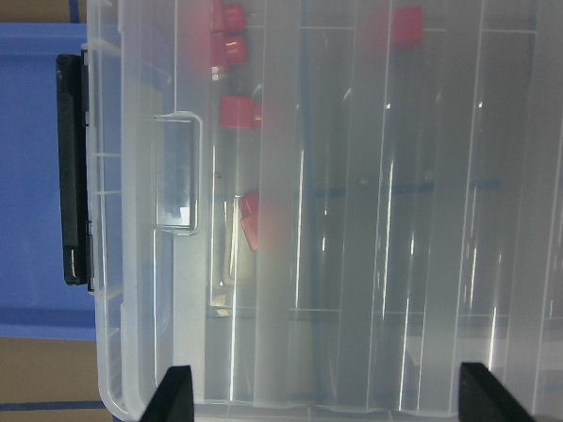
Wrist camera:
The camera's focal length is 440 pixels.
Q: Checking: how far is point (53,321) from my camera right now? Reply in plain English.
A: Close to 480 mm.
Q: Distance of point (53,321) relative to point (81,402)? Reply in plain English.
A: Looks like 106 mm.
Q: What's the straight distance from point (26,255) over to point (77,164)? Reply in plain English.
A: Around 226 mm.
Q: What's the depth to point (77,164)? Reply in plain English.
A: The camera is 326 mm from point (77,164).
Q: Which is closer to where the photo was taken from, point (91,232) or point (81,402)? Reply in plain English.
A: The nearer one is point (91,232).
Q: Point (44,82) to point (74,74), how far? Reply in plain English.
A: Straight line: 185 mm.
Q: Next: point (74,74) or point (44,82), which is closer to the camera? Reply in plain English.
A: Going with point (74,74).
Q: Depth estimate for point (26,255), please. Reply in plain English.
A: The camera is 489 mm from point (26,255).
